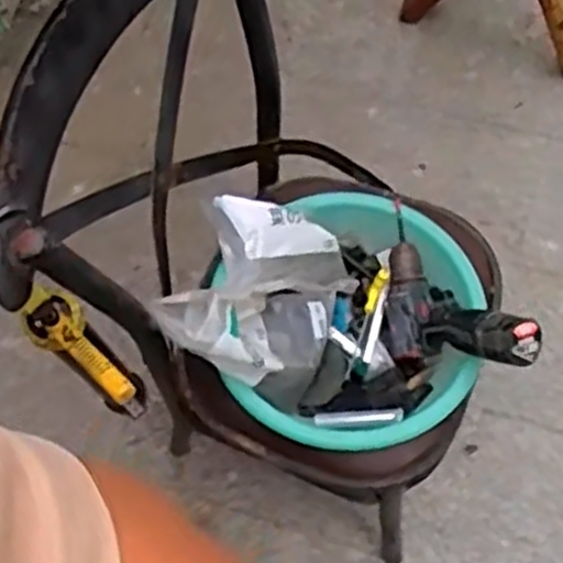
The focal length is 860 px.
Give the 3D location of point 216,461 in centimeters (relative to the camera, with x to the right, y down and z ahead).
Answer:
(-11.8, 32.3, 154.6)

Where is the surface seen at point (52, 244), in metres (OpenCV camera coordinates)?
(-0.198, -0.032, 0.740)

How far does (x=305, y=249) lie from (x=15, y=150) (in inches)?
15.62

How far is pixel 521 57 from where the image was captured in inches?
76.12

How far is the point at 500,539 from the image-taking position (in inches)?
59.11

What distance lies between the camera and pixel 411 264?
1.073 m

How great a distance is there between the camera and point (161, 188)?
3.302 feet

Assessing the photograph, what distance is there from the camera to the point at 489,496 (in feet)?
4.988

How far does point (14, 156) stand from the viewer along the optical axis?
761 mm

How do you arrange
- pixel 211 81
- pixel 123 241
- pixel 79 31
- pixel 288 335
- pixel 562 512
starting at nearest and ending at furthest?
pixel 79 31 → pixel 288 335 → pixel 562 512 → pixel 123 241 → pixel 211 81

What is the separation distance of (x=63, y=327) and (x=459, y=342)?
44.6 cm

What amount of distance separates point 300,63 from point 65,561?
1.737m

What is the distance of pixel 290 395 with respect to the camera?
1.055 m

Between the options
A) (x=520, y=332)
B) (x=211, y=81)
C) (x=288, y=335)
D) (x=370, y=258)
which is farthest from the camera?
(x=211, y=81)

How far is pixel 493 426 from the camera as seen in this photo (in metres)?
1.552

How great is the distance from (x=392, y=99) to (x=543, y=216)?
0.408 m

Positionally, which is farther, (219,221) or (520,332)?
(219,221)

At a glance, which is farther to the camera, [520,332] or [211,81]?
[211,81]

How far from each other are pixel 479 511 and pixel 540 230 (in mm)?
598

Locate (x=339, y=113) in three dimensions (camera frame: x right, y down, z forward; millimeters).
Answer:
(123, -357, 1850)

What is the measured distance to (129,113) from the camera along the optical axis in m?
1.924

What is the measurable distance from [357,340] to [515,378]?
2.066ft

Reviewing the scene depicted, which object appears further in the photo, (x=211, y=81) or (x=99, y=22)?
(x=211, y=81)
